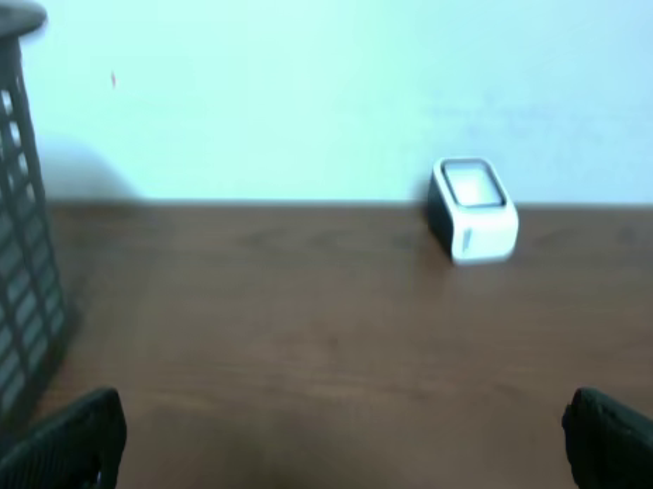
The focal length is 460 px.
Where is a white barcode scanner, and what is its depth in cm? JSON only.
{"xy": [472, 211], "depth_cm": 55.2}
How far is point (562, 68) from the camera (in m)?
0.596
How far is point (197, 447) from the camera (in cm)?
35.8
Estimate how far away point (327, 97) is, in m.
0.591
